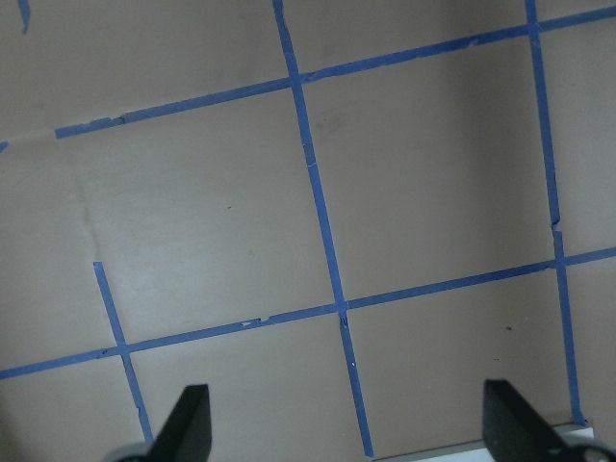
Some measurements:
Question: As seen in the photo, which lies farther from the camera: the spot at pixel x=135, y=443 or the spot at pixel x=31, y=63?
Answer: spot at pixel x=135, y=443

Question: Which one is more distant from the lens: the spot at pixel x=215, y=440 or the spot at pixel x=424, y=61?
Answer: spot at pixel x=215, y=440

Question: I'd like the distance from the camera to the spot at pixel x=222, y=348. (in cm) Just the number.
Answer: 49.6

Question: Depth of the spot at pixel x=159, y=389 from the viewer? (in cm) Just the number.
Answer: 50.6

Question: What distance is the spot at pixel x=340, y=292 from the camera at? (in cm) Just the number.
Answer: 48.3

